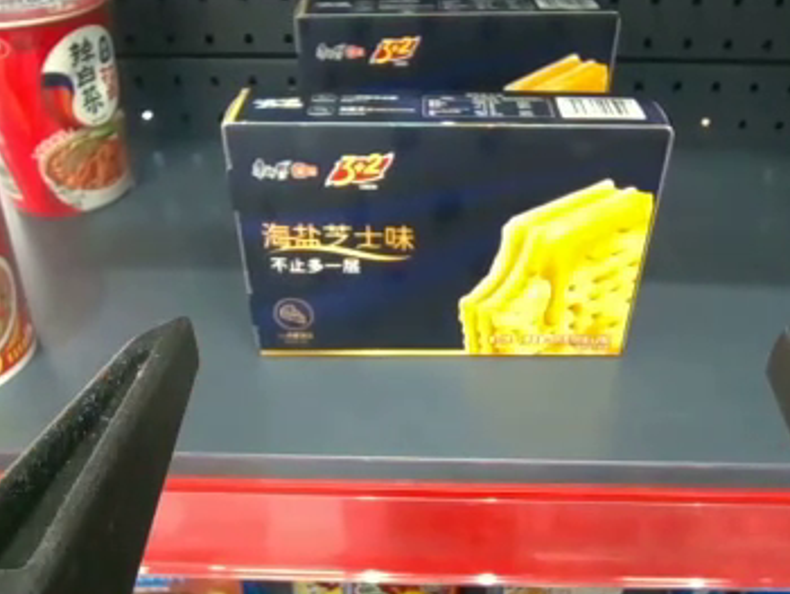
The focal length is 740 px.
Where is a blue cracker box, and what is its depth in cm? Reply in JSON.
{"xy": [448, 211], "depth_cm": 27.7}
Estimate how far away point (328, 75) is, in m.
0.385
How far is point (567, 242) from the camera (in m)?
0.282
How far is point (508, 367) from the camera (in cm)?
31.0
